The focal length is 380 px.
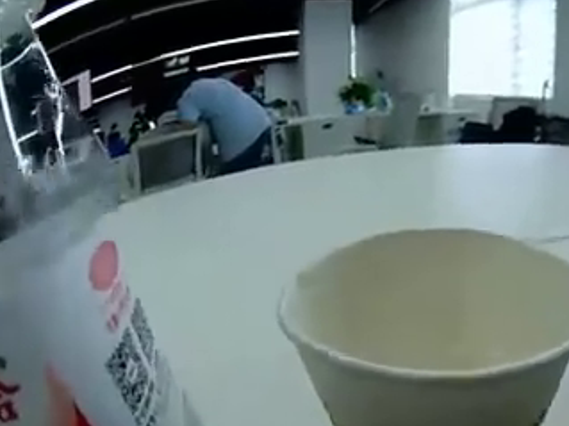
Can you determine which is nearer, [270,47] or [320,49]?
[320,49]

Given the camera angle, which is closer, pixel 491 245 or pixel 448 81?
pixel 491 245

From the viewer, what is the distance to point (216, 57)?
5.738 m

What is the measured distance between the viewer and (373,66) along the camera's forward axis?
6.124m

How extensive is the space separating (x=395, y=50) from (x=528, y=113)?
3675mm

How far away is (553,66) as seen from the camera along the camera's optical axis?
2439 millimetres

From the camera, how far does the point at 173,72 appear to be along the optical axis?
2.930 m

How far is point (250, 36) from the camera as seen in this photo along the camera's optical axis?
5.634 m

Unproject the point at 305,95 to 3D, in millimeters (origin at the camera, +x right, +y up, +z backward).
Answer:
(205, 1753, -5503)

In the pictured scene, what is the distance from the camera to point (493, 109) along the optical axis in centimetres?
251.8

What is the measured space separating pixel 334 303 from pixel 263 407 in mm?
91

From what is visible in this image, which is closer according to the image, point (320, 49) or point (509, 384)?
point (509, 384)

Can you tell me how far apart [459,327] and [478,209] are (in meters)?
0.318

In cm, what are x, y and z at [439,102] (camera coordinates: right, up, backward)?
(141.6, 115.0, -341.8)

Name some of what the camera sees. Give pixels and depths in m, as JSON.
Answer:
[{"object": "large white round-edged table", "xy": [354, 209], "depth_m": 0.427}]

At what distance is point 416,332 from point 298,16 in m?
6.195

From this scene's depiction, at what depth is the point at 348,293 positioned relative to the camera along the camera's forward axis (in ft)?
0.342

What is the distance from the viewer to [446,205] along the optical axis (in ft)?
1.308
